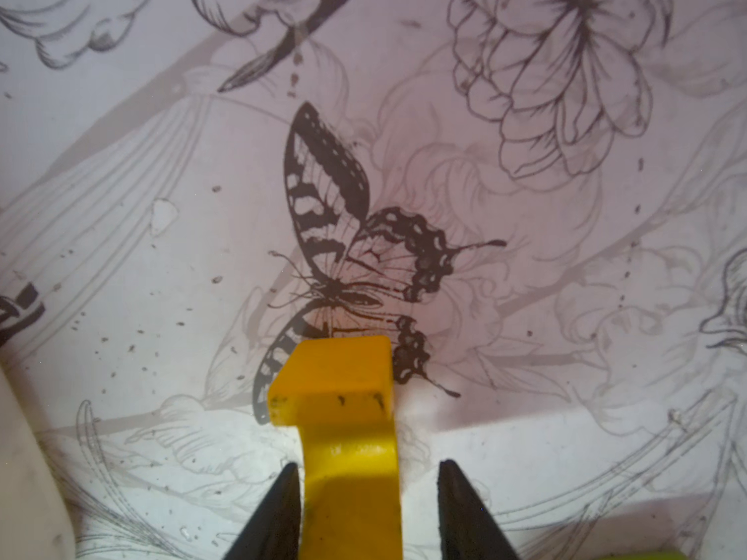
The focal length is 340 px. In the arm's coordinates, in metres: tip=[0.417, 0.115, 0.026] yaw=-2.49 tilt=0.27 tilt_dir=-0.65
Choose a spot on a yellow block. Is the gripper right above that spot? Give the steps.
Yellow block: at (343, 412)
Where the gripper would land: (370, 482)
Offset right in the picture ≈ -0.006 m
Offset up in the picture ≈ 0.027 m
Picture right, in the arm's axes = (cos(yaw), sin(yaw)) = (cos(-2.49), sin(-2.49)) = (-0.795, -0.606)
Picture up, in the arm's axes = (-sin(yaw), cos(yaw)) = (0.606, -0.795)
Move = offset right · picture right + offset up · picture up = -0.006 · (-0.795, -0.606) + 0.027 · (0.606, -0.795) = (0.021, -0.018) m
Goal = tip + move = (0.417, 0.115) + (0.021, -0.018) = (0.438, 0.097) m
Distance to move = √(0.021² + (-0.018)²) = 0.028 m
Lined up (within 0.02 m)? 0.028 ≥ 0.02, so no
